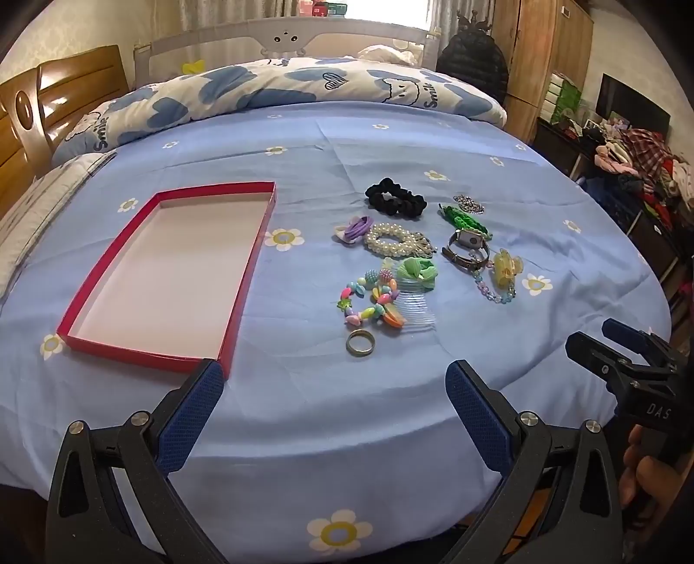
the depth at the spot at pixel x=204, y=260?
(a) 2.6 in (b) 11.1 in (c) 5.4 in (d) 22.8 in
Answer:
b
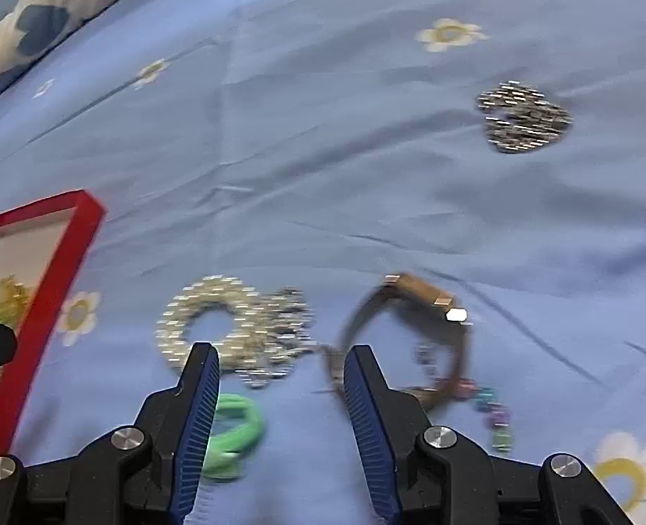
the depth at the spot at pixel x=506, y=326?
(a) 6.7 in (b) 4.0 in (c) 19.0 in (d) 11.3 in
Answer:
a
